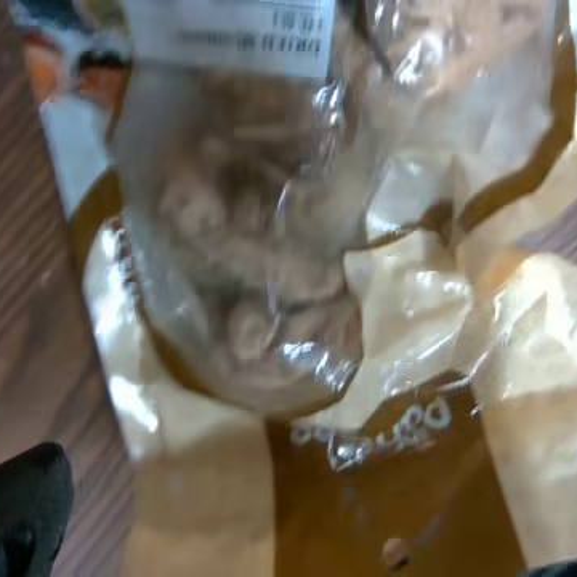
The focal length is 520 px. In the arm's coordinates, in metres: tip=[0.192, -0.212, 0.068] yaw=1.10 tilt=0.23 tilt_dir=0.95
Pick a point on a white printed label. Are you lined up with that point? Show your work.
White printed label: at (266, 37)
Going straight down, the gripper lands at: (295, 342)
Error right in the image ≈ -0.004 m
Error up in the image ≈ 0.071 m
Image right, in the arm's axes = (cos(yaw), sin(yaw)) = (cos(1.10), sin(1.10)) = (0.454, 0.891)
Image up, in the arm's axes = (-sin(yaw), cos(yaw)) = (-0.891, 0.454)
Move = error right × image right + error up × image up = -0.004 × (0.454, 0.891) + 0.071 × (-0.891, 0.454) = (-0.065, 0.029) m
Target = tip + move = (0.192, -0.212) + (-0.065, 0.029) = (0.127, -0.183) m
Distance to move = √((-0.065)² + 0.029²) = 0.071 m
Lined up (within 0.02 m)? 0.071 ≥ 0.02, so no
